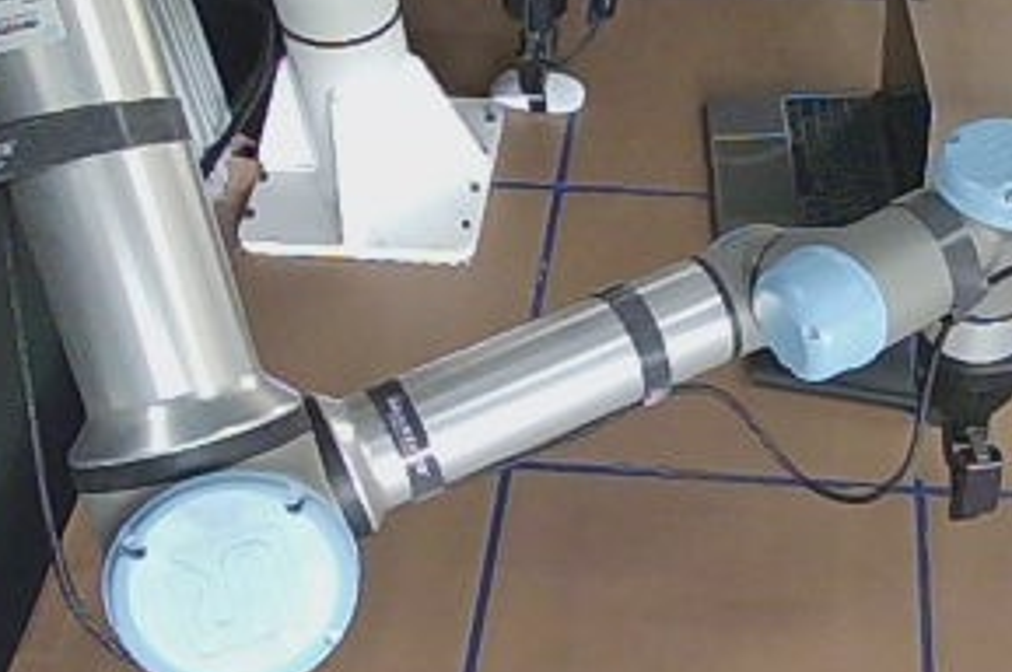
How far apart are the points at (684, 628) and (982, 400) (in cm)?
37.3
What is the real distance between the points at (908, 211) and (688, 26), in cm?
100.4
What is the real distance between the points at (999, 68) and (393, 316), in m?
0.828
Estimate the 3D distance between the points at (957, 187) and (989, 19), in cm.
106.5
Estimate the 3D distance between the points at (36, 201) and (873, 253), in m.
0.434
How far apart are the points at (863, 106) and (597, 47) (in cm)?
34.3
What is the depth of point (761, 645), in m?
1.141
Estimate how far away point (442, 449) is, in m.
0.799
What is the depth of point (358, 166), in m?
1.376
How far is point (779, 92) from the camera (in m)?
1.576
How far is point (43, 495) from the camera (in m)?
0.639
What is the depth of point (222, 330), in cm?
62.3
